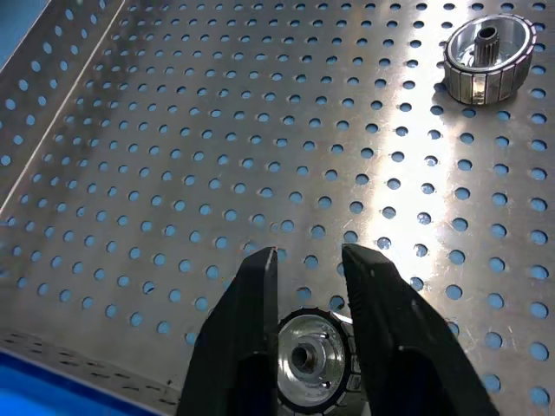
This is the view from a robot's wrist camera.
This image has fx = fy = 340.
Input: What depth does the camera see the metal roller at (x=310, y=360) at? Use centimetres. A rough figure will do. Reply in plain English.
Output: From where the picture was taken, the metal roller at (x=310, y=360) is about 13 centimetres away.
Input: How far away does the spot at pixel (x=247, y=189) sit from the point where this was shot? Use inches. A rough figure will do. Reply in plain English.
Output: In this image, the depth of the spot at pixel (x=247, y=189) is roughly 7 inches.
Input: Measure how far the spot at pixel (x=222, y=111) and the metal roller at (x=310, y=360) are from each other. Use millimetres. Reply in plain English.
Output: Measured in 3D, the distance from the spot at pixel (x=222, y=111) to the metal roller at (x=310, y=360) is 154 millimetres.
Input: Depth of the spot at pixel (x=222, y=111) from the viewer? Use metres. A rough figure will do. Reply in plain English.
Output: Relative to the camera, the spot at pixel (x=222, y=111) sits at a depth of 0.21 metres.
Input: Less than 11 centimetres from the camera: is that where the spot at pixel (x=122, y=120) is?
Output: No.
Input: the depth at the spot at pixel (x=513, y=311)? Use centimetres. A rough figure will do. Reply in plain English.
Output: The spot at pixel (x=513, y=311) sits 14 centimetres from the camera.
